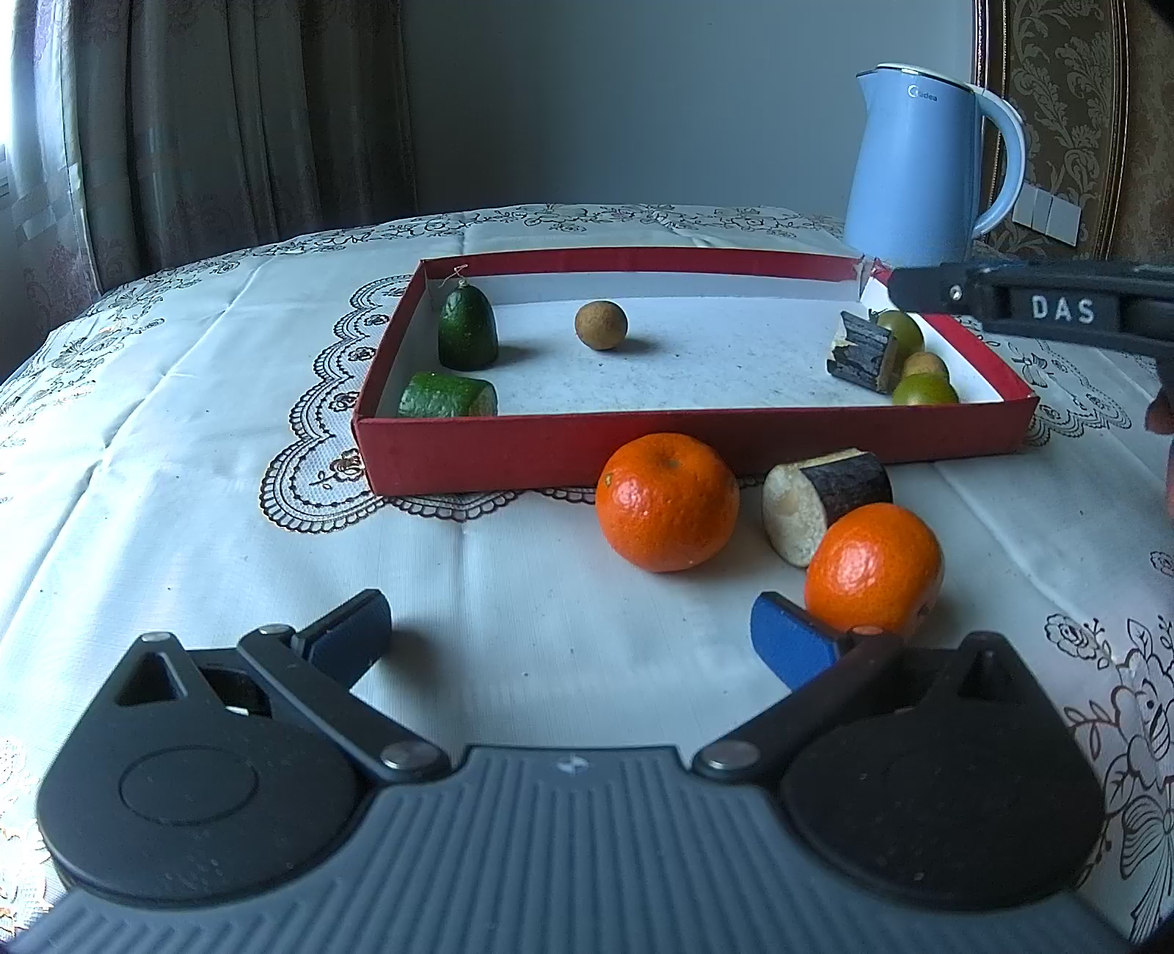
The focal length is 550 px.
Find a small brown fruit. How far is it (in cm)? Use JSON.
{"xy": [600, 325], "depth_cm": 26.9}
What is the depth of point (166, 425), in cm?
23.6
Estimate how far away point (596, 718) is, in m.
0.13
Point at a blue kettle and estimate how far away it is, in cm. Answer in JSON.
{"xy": [927, 165], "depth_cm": 41.3}
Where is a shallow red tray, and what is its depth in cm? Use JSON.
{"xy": [538, 455], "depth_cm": 18.5}
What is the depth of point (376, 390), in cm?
20.2
